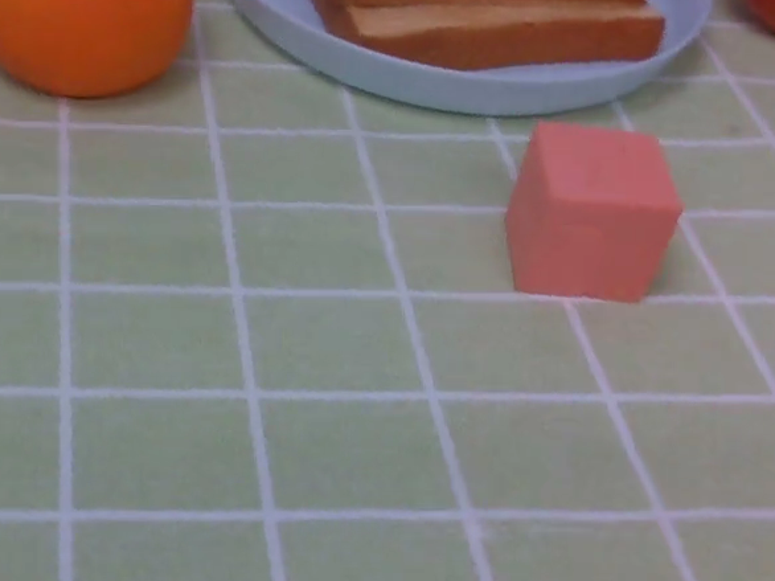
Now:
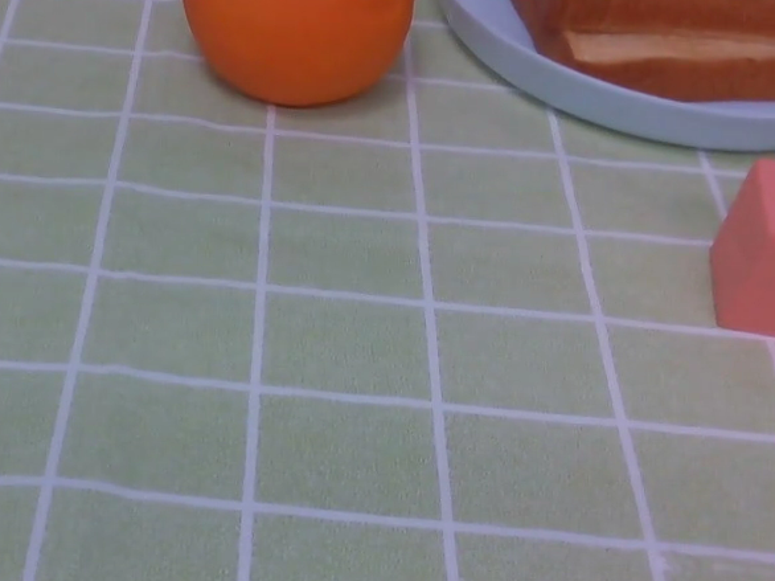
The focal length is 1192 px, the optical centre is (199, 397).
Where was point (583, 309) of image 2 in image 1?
[388, 284]
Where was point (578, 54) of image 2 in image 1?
[363, 29]
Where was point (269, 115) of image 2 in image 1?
[61, 108]
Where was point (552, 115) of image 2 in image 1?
[344, 92]
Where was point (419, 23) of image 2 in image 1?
[204, 5]
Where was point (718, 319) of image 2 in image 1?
[517, 284]
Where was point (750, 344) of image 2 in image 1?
[548, 306]
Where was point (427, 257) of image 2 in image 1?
[232, 242]
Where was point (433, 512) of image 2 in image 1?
[253, 503]
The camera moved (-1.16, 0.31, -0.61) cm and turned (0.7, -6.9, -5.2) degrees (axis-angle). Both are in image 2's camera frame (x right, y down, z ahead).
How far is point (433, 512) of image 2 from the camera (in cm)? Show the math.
In image 1: (253, 503)
Lens distortion: small
With the camera's turn undone = (253, 503) rotated by (-0.7, 6.9, 5.2) degrees = (388, 530)
Disparity in x = 388 - 433 = -45 px
Pixels from centre = 388 - 199 = 189 px
Depth = (focal length * move right - pixels from centre * move ahead) / disparity = (1192 * (-1.16) - 189 * (-0.61)) / (-45) = (-1382.72 - (-115.29)) / (-45) = -1267.43 / (-45) = 28.2 cm
